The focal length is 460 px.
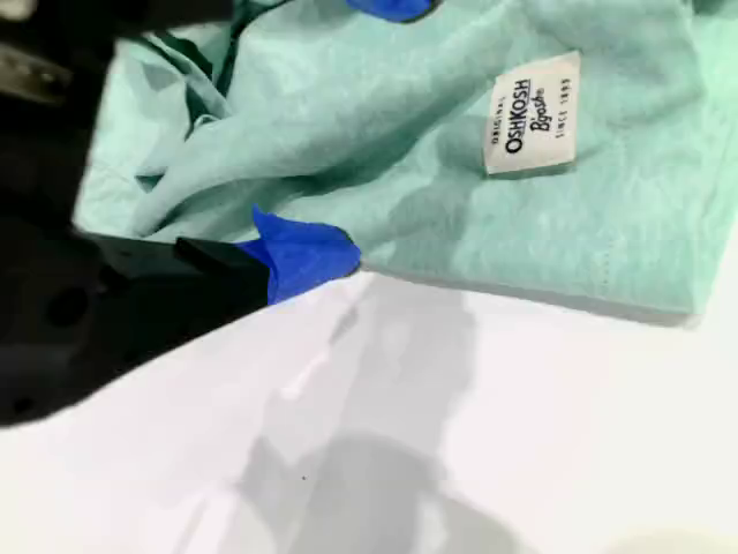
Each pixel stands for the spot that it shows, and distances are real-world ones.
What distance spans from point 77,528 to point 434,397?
5.40 inches

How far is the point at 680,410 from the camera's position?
0.284 feet

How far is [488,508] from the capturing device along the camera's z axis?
0.095 metres

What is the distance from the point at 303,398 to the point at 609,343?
0.079 meters

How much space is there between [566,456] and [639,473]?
0.013m

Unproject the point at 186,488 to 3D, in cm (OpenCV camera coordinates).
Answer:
(-5.6, 6.2, 13.7)

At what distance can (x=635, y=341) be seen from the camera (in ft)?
0.308

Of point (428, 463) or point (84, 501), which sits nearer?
point (428, 463)

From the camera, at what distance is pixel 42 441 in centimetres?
18.5

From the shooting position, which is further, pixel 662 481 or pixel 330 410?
pixel 330 410

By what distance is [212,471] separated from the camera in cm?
13.4

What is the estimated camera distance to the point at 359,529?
0.105m

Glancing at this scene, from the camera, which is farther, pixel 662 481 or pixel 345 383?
pixel 345 383

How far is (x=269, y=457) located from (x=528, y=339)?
0.077 meters

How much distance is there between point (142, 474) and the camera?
149mm

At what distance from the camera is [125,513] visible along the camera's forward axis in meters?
0.146

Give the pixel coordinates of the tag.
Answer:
(531, 114)

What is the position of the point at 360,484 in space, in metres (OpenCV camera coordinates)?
(-0.003, 0.049, 0.110)
